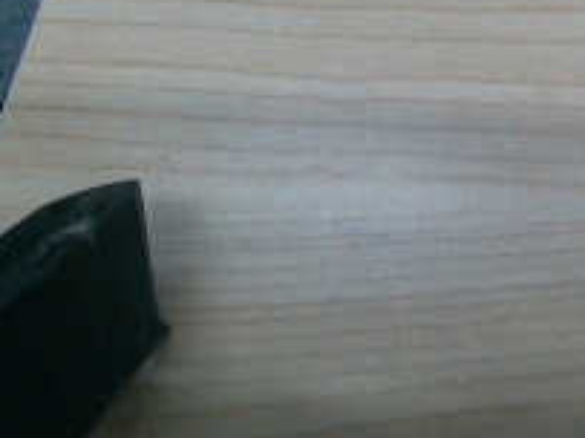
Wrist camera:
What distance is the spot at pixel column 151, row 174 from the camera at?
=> It's roughly 11.7 centimeters from the lens.
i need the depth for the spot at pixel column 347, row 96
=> 11.6 centimeters, roughly.
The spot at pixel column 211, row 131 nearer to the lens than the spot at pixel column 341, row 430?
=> no
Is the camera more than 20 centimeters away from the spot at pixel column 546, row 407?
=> no
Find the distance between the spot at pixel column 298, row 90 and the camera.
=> 11.8 centimeters or so.
